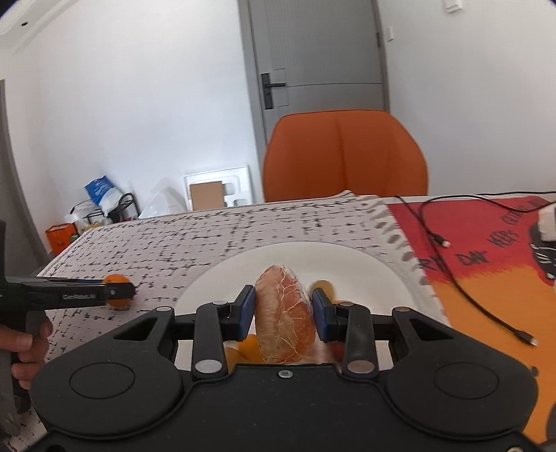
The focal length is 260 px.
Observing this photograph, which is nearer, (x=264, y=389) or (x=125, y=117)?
(x=264, y=389)

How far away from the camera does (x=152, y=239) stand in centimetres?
41.9

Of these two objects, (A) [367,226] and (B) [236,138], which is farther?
(B) [236,138]

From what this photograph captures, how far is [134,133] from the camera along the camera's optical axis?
1552 millimetres

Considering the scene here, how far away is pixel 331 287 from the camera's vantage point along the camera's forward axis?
234mm

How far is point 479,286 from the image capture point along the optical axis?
0.768 ft

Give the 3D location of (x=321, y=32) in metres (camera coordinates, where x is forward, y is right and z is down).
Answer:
(1.252, 0.218, -1.211)

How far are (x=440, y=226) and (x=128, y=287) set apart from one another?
432 mm

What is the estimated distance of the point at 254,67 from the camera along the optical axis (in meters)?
1.36

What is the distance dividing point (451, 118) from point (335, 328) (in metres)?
1.10

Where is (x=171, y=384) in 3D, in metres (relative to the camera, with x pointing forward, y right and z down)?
(0.046, -0.026, 0.034)

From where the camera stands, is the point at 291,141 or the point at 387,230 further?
the point at 291,141

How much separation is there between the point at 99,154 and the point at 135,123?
1.435 feet

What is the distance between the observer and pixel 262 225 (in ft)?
1.34

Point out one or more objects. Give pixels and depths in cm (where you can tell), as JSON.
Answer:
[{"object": "plate", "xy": [365, 264], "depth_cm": 24.3}, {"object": "orange", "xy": [116, 280]}]

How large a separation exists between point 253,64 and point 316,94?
43.5cm

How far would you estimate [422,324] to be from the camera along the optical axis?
0.08 meters

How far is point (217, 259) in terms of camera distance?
1.104ft
